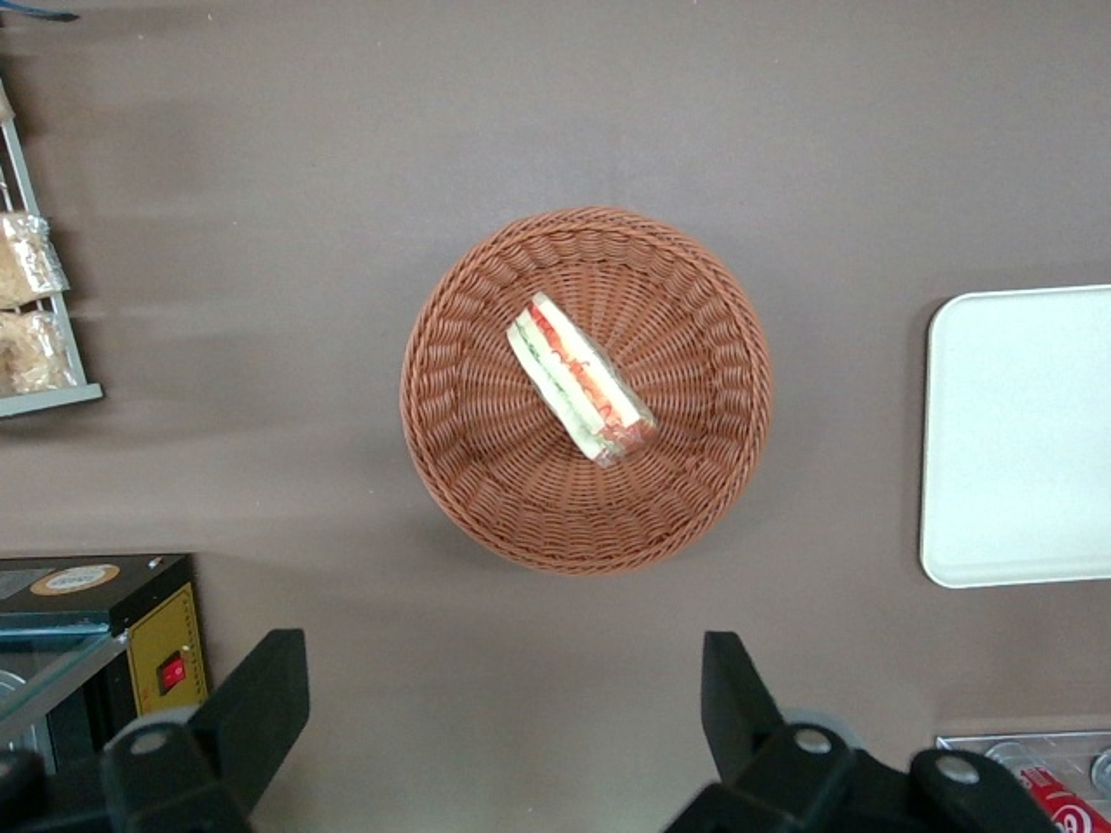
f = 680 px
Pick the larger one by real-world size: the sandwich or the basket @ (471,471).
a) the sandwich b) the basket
b)
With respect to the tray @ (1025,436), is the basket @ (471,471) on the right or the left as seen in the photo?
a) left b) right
a)
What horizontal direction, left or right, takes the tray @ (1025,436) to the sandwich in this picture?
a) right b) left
b)
